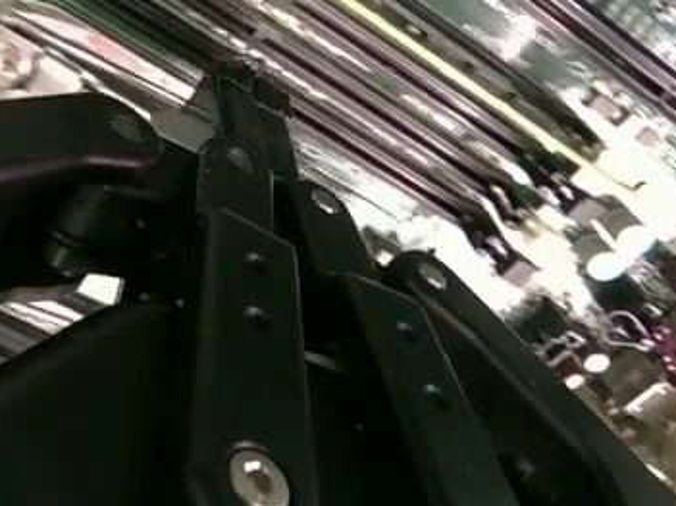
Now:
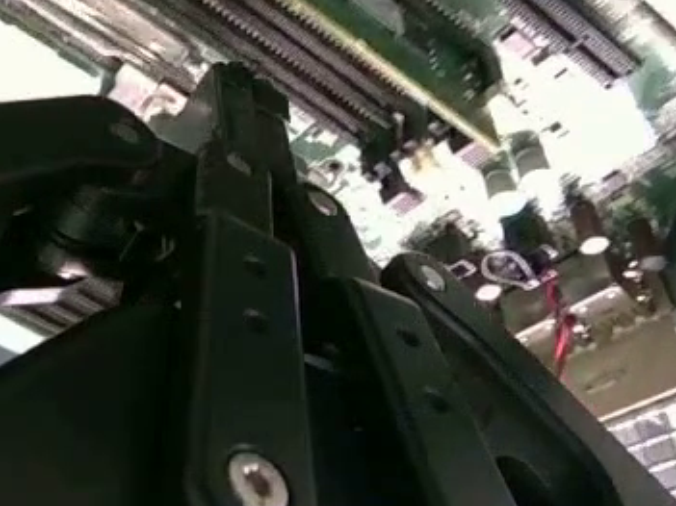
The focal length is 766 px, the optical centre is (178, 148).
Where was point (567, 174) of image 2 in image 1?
[652, 234]
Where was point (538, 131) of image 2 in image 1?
[622, 192]
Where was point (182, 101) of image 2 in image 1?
hidden
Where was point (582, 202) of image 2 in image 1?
[670, 259]
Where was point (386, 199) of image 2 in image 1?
[500, 271]
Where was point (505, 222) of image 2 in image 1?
[598, 289]
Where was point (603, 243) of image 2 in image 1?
out of view
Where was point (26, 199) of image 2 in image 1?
on the gripper
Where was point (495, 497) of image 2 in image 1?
on the gripper
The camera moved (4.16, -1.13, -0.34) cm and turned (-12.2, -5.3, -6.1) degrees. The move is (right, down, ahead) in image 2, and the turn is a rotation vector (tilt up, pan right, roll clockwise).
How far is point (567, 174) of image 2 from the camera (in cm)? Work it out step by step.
In image 1: (652, 234)
Lens distortion: too large to triangulate
Depth by eye ≈ 18.3 cm
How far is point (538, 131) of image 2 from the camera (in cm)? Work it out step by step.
In image 1: (622, 192)
Lens distortion: small
With the camera's turn undone = (622, 192) rotated by (12.2, 5.3, 6.1) degrees = (725, 80)
Disparity in x = 725 − 538 = 187 px
Pixels from centre = 725 − 178 = 547 px
Depth = (focal length × move right − pixels from centre × move ahead) / disparity = (766 × 4.16 − 547 × (-0.34)) / 187 = (3186.56 − (-185.98)) / 187 = 3372.54 / 187 = 18.0 cm
